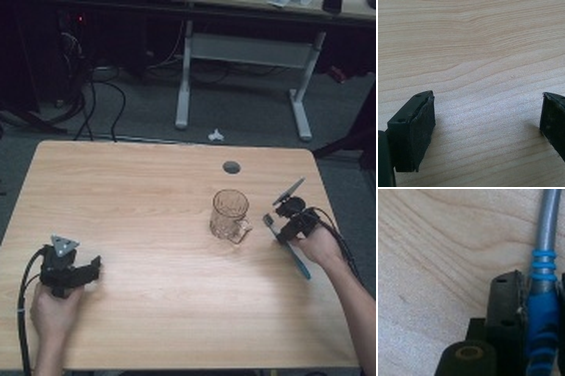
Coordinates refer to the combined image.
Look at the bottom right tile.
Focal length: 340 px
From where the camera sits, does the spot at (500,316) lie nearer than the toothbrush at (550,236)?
yep
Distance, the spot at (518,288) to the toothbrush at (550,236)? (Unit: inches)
1.1
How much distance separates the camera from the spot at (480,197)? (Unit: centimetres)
10.9
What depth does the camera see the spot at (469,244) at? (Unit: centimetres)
11.1
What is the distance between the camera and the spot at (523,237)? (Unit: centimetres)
10.9
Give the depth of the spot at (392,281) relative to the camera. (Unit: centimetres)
11.4
